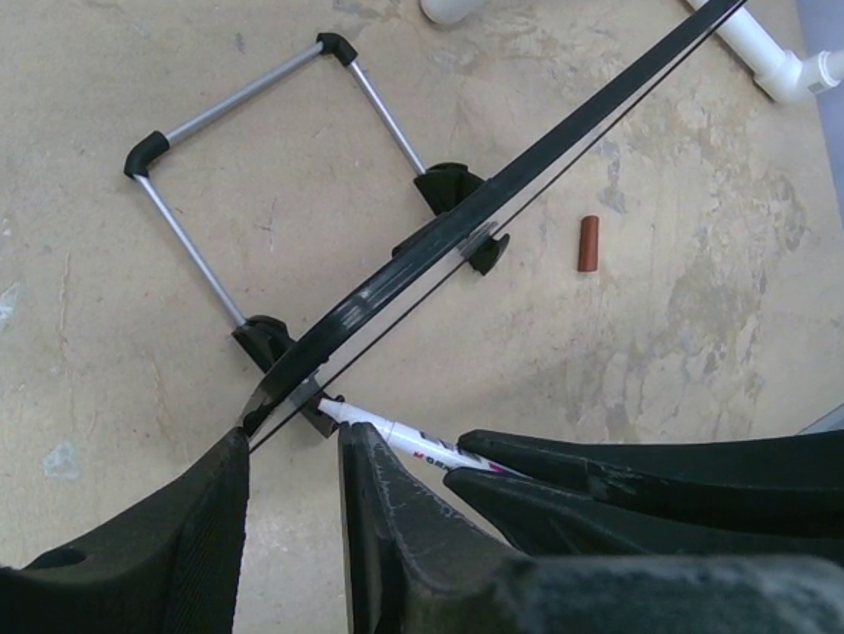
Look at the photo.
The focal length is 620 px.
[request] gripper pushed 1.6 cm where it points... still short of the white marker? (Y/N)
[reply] Y.
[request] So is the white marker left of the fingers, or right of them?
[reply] Right.
